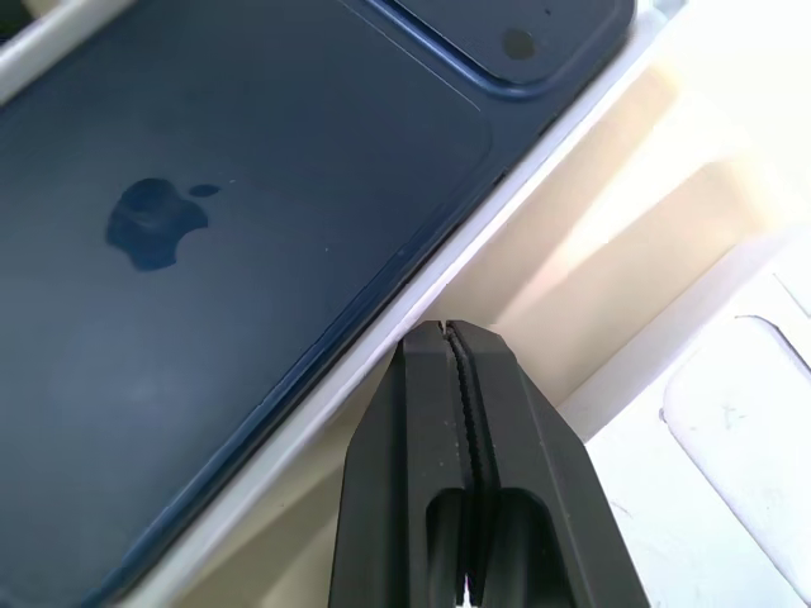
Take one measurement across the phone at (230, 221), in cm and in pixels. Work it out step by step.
Real size ≈ 7.0 cm
Edges: (57, 64), (356, 335)
Size in pixels = √((356 - 57)² + (335 - 64)²) = 404 px
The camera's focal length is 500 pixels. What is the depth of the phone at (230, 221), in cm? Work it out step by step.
Distance = focal length · real size / size in pixels = 500 · 7.0 / 404 = 8.7 cm
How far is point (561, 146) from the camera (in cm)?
9.5
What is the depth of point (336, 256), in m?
0.083
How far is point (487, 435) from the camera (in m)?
0.064
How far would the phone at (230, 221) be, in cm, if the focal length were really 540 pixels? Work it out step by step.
Distance = focal length · real size / size in pixels = 540 · 7.0 / 404 = 9.4 cm
